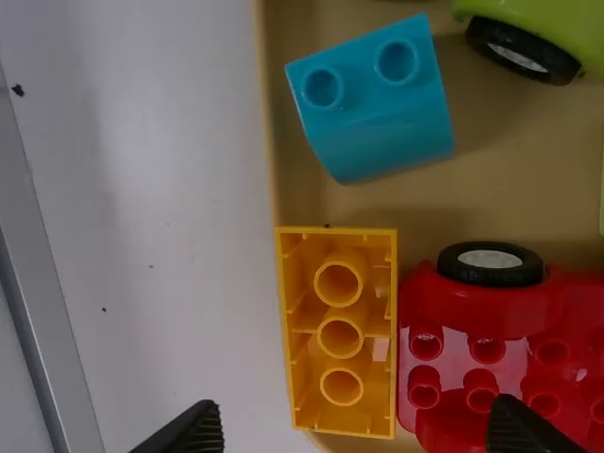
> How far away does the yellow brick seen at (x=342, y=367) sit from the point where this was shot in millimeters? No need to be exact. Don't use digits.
one hundred twenty-three millimetres
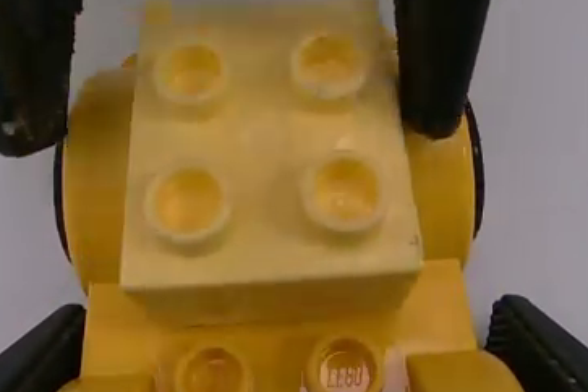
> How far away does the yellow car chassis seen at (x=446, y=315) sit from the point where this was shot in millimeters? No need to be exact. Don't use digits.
eighty-four millimetres
